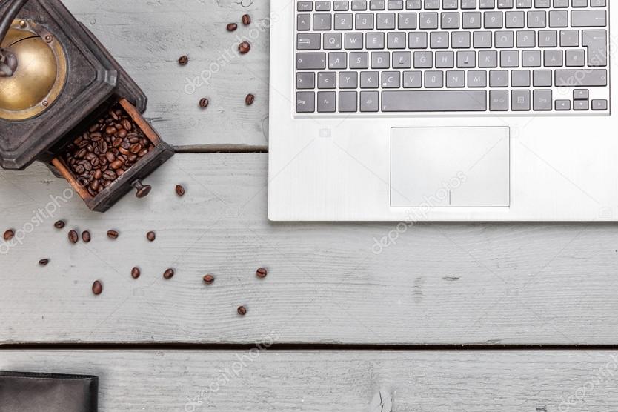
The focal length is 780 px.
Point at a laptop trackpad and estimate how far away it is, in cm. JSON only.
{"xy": [450, 166], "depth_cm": 69.3}
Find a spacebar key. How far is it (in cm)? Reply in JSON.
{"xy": [433, 101], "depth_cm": 69.1}
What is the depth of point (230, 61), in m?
0.73
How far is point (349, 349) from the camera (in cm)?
71.7
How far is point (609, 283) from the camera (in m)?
0.71
